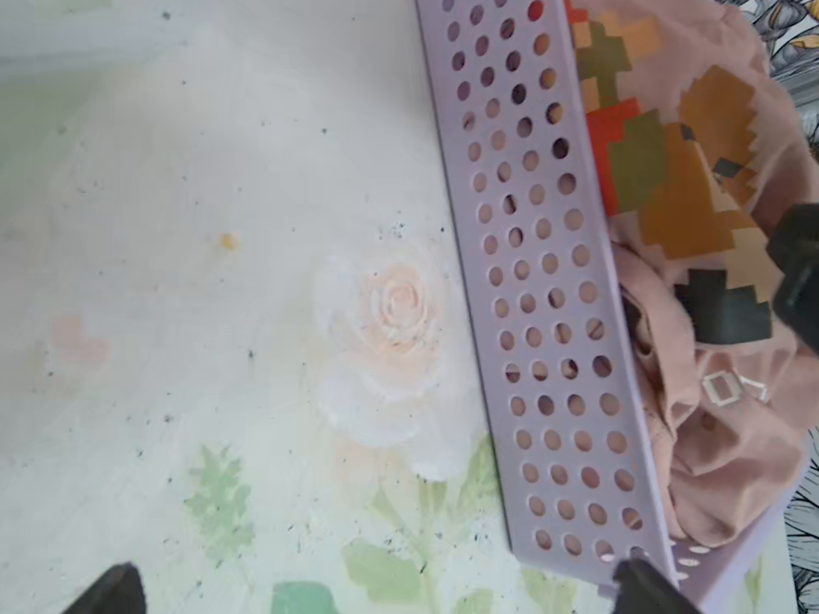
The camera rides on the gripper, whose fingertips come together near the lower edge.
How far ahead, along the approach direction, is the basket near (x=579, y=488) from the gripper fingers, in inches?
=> 4.5
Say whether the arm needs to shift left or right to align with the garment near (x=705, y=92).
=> right
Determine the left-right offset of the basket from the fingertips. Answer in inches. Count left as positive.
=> -3.5
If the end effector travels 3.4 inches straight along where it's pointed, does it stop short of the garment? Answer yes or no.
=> Yes.
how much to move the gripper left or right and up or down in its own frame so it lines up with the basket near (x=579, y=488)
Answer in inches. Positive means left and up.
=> -3.5, -3.7
